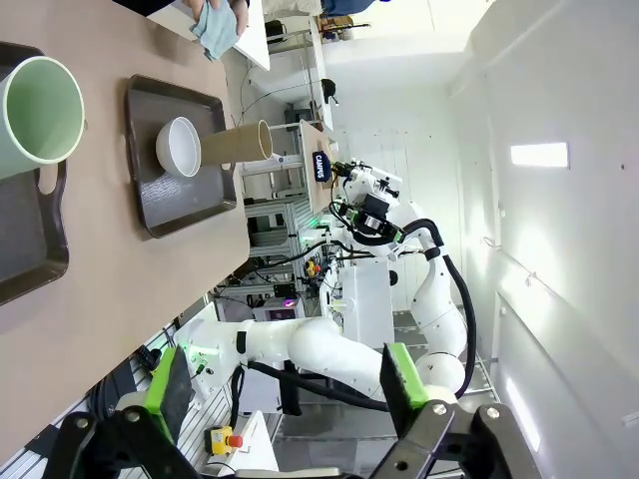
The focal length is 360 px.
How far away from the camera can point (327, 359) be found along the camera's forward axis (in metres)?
0.826

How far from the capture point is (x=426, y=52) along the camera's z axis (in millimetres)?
3636

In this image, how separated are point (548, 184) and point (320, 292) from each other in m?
2.033

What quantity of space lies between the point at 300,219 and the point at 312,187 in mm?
272

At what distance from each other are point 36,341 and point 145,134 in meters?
0.402

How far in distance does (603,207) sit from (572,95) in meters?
0.808

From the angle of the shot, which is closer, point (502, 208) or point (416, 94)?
point (502, 208)

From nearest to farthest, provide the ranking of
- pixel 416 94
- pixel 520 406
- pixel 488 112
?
pixel 520 406 → pixel 488 112 → pixel 416 94

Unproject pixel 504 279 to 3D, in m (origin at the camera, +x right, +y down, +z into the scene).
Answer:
(2.085, 0.356, 3.537)

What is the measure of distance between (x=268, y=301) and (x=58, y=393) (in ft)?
9.616

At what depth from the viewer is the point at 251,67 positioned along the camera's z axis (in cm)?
377.6

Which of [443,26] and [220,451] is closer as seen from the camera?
[220,451]

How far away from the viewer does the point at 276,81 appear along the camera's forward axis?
382.1cm

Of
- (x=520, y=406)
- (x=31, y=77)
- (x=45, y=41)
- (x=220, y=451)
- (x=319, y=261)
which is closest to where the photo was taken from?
(x=31, y=77)

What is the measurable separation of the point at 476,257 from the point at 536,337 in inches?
71.25

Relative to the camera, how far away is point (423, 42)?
3.616m

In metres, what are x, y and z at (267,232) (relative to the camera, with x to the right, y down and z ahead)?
(-0.374, -0.125, 3.010)

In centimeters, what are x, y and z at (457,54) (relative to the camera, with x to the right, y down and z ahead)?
(172.5, -227.9, 363.4)

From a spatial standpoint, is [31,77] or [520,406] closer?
[31,77]

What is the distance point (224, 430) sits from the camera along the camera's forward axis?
0.942 meters

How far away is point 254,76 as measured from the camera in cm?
382.4

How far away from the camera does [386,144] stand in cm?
500.1

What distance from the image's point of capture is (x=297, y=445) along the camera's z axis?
3.322 metres
